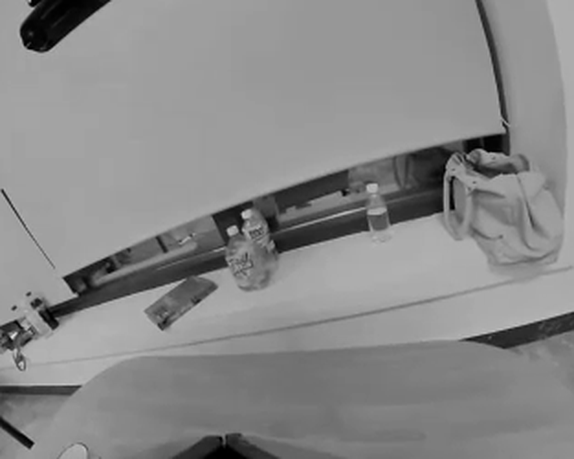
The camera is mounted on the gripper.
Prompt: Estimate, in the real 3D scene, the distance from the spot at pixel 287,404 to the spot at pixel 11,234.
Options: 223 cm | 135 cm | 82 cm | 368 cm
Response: 135 cm

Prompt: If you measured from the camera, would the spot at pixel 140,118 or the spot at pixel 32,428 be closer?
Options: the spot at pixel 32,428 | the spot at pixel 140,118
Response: the spot at pixel 140,118

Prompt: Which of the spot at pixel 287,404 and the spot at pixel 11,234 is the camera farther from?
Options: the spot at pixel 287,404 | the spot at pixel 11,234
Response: the spot at pixel 11,234

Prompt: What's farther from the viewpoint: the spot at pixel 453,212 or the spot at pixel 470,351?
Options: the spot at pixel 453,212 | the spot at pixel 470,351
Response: the spot at pixel 453,212

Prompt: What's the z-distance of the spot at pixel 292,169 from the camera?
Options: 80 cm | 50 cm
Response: 80 cm

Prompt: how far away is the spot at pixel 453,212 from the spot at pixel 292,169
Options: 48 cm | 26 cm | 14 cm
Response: 48 cm

